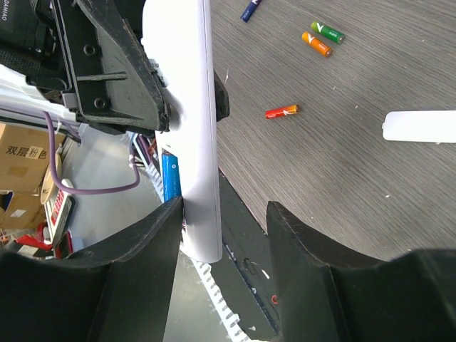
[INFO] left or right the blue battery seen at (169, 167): Left
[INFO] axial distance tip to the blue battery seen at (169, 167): 1.2 cm
